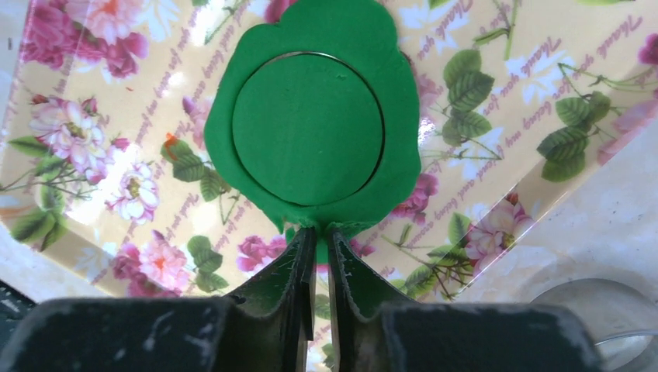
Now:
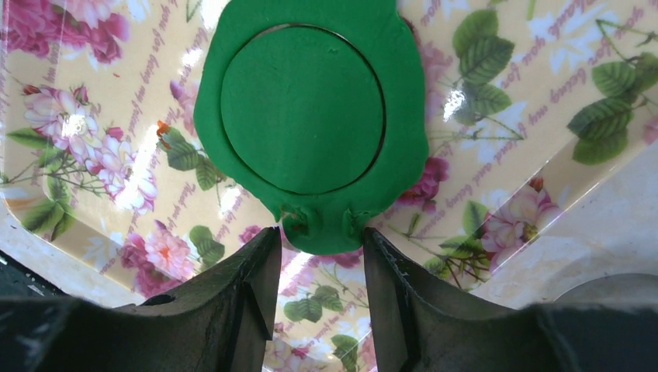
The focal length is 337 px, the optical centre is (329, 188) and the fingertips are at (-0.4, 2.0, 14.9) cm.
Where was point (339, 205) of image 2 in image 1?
[337, 216]
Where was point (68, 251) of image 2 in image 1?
[59, 261]
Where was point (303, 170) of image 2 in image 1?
[306, 183]
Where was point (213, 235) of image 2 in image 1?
[212, 246]
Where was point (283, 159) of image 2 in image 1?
[289, 172]
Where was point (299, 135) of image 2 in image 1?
[306, 150]
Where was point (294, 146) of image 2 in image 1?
[300, 161]
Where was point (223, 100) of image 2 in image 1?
[236, 116]
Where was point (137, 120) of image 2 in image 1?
[146, 132]
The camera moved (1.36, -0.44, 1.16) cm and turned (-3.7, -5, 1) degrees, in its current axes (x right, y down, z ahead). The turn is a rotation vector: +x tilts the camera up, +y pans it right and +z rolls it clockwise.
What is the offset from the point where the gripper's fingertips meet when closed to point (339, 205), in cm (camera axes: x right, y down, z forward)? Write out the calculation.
Match in image 1: (337, 216)
Lens distortion: small
Corrected for the turn = (337, 216) rotated by (3.7, 5, -1) degrees = (367, 194)
Disparity in x = 367 - 339 = 28 px
Pixels from centre = 367 - 329 = 38 px
Depth = (focal length * move right - pixels from centre * move ahead) / disparity = (337 * 1.36 - 38 * 1.16) / 28 = (458.32 - 44.08) / 28 = 414.24 / 28 = 14.8 cm
Right of the camera = (x - centre x) * depth / focal length = (339 - 329) * 14.8 / 337 = 0.4 cm
Down from the camera = (y - centre y) * depth / focal length = (205 - 188) * 14.8 / 337 = 0.7 cm
Offset = (right, down, depth) - fingertips = (0.4, 0.7, 14.8) - (-0.4, 2.0, 14.9) = (0.8, -1.3, -0.1) cm
Between the fingers? maybe
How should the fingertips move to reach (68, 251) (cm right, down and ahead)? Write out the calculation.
Match in image 1: (59, 261)
Lens distortion: small
Corrected for the turn = (59, 261) rotated by (3.7, 5, -1) degrees = (108, 239)
Disparity in x = 108 - 68 = 40 px
Pixels from centre = 108 - 329 = -221 px
Depth = (focal length * move right - pixels from centre * move ahead) / disparity = (337 * 1.36 - (-221) * 1.16) / 40 = (458.32 - (-256.36)) / 40 = 714.68 / 40 = 17.9 cm
Right of the camera ~ -14.1 cm
Down from the camera ~ 3.4 cm
Offset = (right, down, depth) - fingertips = (-14.1, 3.4, 17.9) - (-0.4, 2.0, 14.9) = (-13.7, 1.4, 3.0) cm
Between the fingers? no
